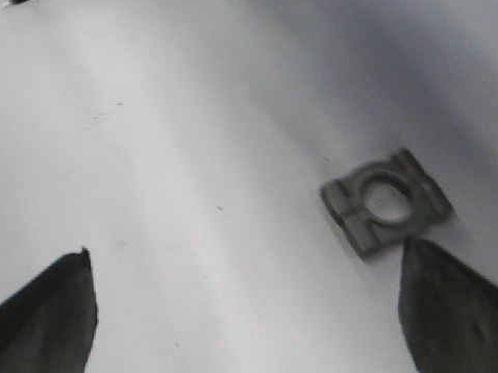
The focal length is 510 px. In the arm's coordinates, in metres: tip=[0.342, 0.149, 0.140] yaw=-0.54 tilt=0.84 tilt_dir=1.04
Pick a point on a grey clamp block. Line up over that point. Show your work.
Grey clamp block: at (369, 231)
Spot straight below the gripper: (253, 350)
Gap right in the picture ~ 0.057 m
Gap up in the picture ~ 0.051 m
Picture right, in the arm's axes = (cos(yaw), sin(yaw)) = (cos(-0.54), sin(-0.54)) = (0.858, -0.514)
Picture up, in the arm's axes = (-sin(yaw), cos(yaw)) = (0.514, 0.858)
Move = gap right * picture right + gap up * picture up = 0.057 * (0.858, -0.514) + 0.051 * (0.514, 0.858) = (0.075, 0.014) m
Goal = tip + move = (0.342, 0.149) + (0.075, 0.014) = (0.417, 0.163) m
Length of the move = sqrt(0.075**2 + 0.014**2) = 0.076 m
Already lined up (within 0.02 m)? 0.076 >= 0.02, so no
